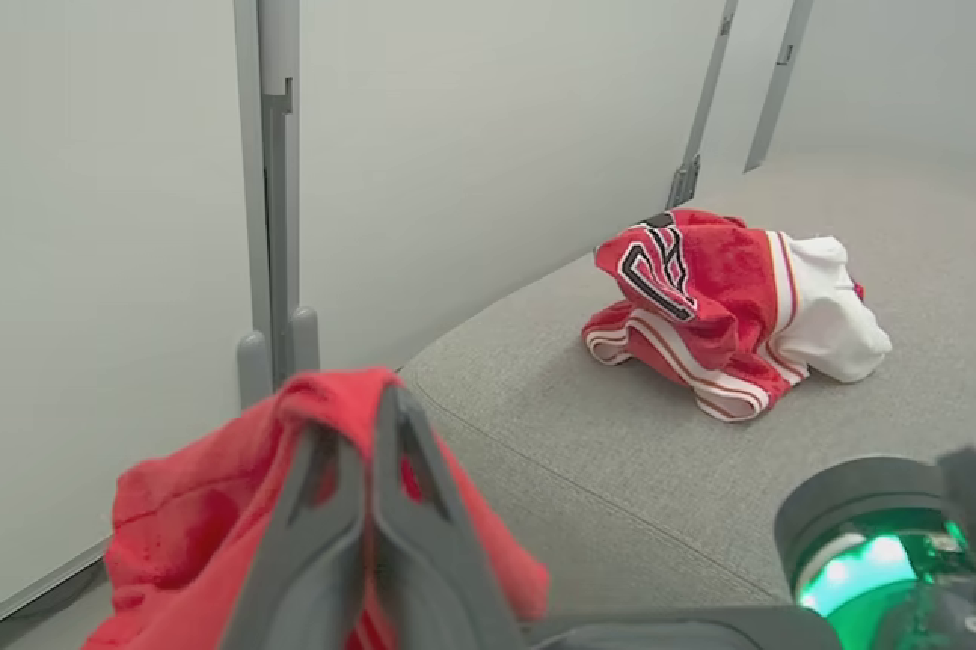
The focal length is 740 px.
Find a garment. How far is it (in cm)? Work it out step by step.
Position in the image: (744, 315)
Edges: (718, 418), (757, 229)
Apparent span = sqrt((757 - 718)^2 + (418 - 229)^2) = 193 px
Physical span ≈ 13.1 cm
Distance = focal length * physical span / apparent span = 740 * 13.1 / 193 = 50.2 cm
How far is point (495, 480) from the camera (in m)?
0.51
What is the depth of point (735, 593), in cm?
41.5
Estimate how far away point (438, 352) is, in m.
0.62
